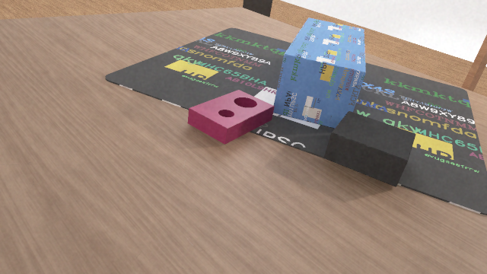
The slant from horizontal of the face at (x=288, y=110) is 90°.
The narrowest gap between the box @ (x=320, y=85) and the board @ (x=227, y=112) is 1.7 cm.
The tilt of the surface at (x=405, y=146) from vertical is 90°.
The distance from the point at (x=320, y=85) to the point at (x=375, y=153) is 11.5 cm.
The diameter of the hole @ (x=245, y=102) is 2.8 cm.
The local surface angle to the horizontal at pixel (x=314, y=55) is 0°.
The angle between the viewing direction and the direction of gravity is 60°.
